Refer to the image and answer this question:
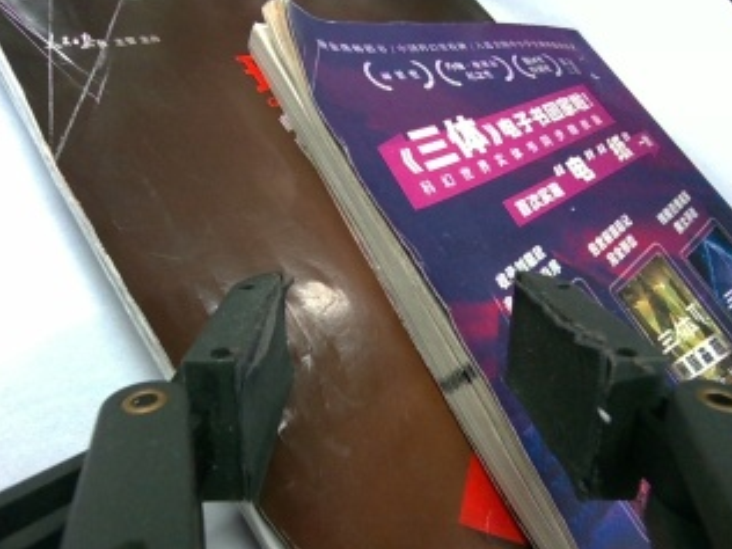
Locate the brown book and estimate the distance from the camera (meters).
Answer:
[218,205], 0.135 meters

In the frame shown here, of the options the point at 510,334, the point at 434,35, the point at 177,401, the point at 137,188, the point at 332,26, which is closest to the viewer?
the point at 177,401

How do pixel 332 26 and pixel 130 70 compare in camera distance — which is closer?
pixel 130 70

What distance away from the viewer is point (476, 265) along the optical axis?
0.145m

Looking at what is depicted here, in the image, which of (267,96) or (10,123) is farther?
(267,96)

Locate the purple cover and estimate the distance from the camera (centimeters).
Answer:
(517, 184), 17.4 centimeters

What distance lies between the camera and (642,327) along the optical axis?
0.166m

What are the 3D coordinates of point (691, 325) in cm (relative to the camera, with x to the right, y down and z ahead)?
(11.4, 1.8, 17.7)

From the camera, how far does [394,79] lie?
0.572ft

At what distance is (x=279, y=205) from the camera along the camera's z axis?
142 mm

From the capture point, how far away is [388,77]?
0.568 ft

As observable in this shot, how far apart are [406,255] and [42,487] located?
0.313ft

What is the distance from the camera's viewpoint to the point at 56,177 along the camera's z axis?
119mm

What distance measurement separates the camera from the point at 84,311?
0.371 ft

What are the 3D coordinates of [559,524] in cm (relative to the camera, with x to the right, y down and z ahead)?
(4.4, 5.7, 11.5)

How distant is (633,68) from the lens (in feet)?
0.939

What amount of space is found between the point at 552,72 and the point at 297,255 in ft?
0.518

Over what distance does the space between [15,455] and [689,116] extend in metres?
0.334

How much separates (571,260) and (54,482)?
0.153 metres
